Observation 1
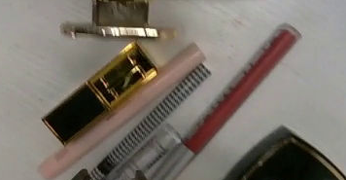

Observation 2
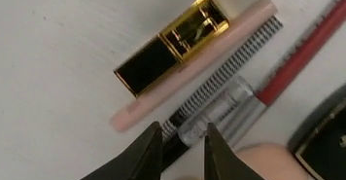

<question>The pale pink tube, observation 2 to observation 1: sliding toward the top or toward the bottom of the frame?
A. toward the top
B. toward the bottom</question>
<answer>B.</answer>
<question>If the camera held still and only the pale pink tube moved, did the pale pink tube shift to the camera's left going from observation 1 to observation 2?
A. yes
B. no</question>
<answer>B.</answer>
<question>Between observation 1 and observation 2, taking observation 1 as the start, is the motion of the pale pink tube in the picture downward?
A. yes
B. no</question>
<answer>B.</answer>
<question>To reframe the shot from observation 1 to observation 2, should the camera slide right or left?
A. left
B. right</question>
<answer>A.</answer>
